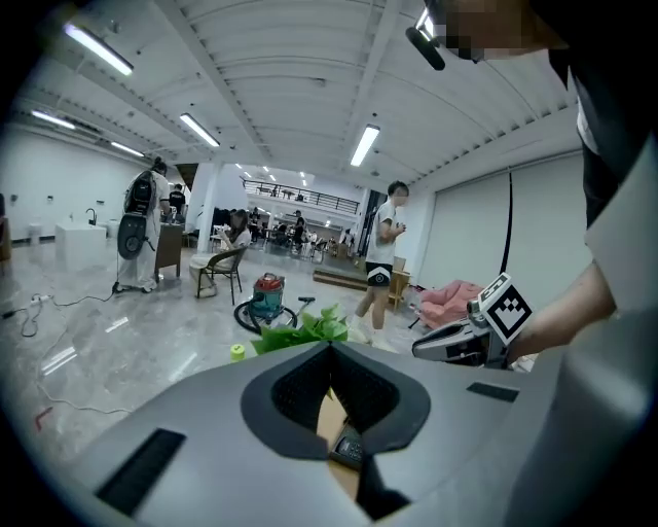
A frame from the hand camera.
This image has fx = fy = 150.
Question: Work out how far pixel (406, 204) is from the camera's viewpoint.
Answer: 3.75 m

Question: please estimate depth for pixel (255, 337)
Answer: 1.24 m

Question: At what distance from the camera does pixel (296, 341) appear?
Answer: 0.27 m

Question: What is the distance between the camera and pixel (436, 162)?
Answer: 2.25 m

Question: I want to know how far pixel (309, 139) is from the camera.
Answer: 2.59 m

